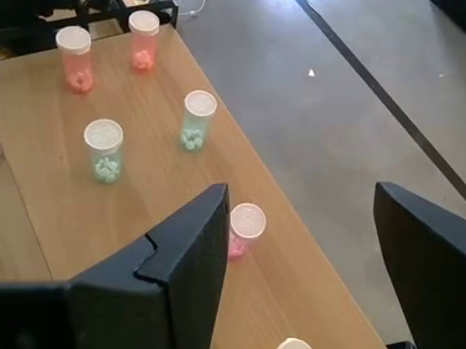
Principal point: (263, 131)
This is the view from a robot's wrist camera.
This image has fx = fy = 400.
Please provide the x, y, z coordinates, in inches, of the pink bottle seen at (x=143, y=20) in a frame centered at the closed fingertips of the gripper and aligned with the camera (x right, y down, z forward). (-5.0, -4.7, 10.1)
